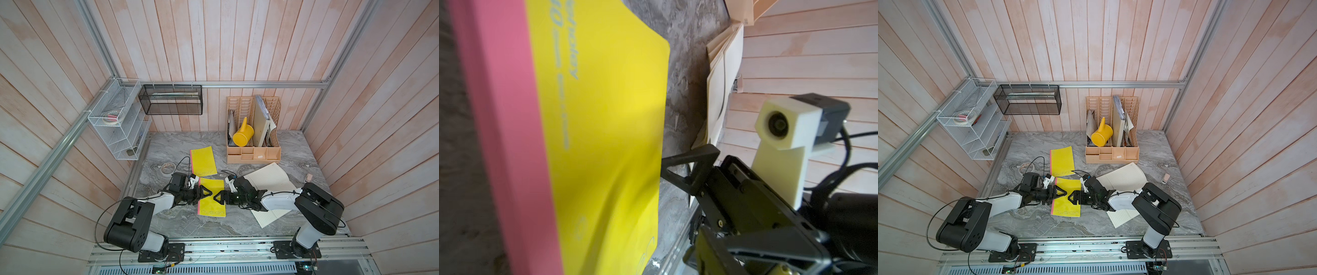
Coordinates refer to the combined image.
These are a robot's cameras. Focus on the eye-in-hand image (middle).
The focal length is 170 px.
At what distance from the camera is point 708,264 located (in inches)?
3.07

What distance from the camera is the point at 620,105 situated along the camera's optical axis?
4.12 inches

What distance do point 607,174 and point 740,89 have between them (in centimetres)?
55.6

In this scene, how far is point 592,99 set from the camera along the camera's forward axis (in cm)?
8.2

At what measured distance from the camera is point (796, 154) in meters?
0.129

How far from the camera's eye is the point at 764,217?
0.143 meters

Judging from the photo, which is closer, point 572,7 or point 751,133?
point 572,7

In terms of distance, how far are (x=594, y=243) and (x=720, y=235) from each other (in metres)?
0.130

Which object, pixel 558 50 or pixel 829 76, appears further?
pixel 829 76

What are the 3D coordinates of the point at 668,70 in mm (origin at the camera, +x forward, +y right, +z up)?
(179, 9, 66)

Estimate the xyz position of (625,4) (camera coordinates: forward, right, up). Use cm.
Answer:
(10.8, -2.2, 8.1)

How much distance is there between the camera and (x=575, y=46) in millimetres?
68

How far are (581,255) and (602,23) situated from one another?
102 millimetres

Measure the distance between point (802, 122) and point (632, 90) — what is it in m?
0.112

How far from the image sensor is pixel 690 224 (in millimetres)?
412

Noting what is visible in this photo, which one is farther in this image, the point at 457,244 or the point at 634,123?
the point at 634,123

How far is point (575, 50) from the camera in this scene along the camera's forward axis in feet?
0.225
